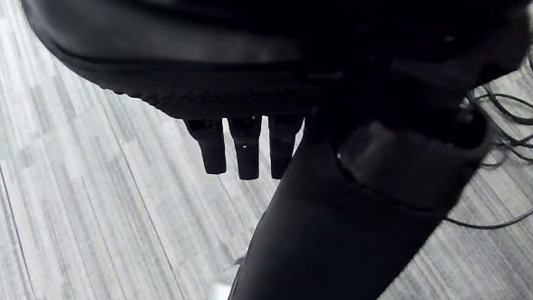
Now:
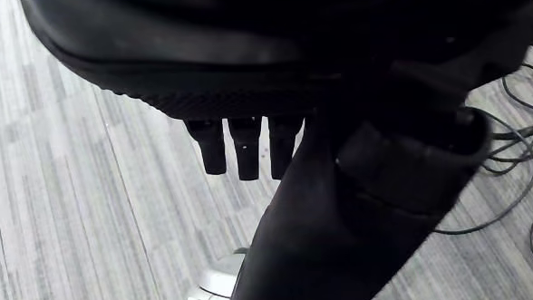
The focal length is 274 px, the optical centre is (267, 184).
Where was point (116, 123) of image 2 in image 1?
[129, 139]
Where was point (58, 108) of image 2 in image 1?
[70, 128]
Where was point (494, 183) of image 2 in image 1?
[529, 172]
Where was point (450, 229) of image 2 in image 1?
[486, 224]
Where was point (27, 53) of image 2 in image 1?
[33, 75]
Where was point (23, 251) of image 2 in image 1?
[49, 276]
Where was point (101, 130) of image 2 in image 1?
[115, 147]
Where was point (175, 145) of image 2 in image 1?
[191, 157]
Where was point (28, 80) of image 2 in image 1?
[36, 102]
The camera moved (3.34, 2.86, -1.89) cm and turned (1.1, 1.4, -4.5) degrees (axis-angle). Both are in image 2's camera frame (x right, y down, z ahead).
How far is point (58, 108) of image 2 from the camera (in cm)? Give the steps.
In image 1: (70, 128)
Lens distortion: small
With the camera's turn undone = (70, 128) rotated by (-1.1, -1.4, 4.5) degrees = (65, 117)
Disparity in y = 117 - 108 = 9 px, too small to triangulate
Depth by eye ≈ 73.2 cm
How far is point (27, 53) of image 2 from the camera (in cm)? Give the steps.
In image 1: (33, 75)
Lens distortion: small
With the camera's turn undone = (33, 75) rotated by (-1.1, -1.4, 4.5) degrees = (32, 60)
Disparity in y = 60 - 53 = 7 px, too small to triangulate
Depth by eye ≈ 78.8 cm
